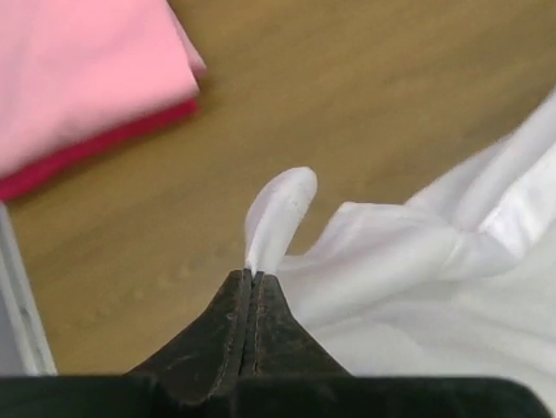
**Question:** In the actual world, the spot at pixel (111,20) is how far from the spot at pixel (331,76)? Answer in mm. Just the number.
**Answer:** 194

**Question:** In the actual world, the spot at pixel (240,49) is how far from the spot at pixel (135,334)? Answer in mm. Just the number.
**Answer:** 276

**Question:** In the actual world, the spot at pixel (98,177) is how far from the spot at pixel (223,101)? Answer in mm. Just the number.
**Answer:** 134

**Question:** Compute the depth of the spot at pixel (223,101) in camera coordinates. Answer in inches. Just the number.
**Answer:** 18.7

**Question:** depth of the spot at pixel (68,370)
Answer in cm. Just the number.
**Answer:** 43.7

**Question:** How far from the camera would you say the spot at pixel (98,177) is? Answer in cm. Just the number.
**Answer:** 47.2

